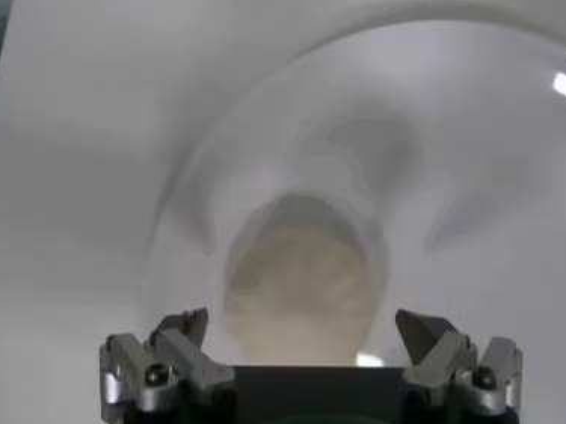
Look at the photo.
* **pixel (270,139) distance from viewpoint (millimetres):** 270
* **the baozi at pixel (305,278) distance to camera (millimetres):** 278
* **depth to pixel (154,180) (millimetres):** 289
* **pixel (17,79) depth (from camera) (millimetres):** 291
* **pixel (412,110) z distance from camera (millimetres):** 274
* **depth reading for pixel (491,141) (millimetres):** 275
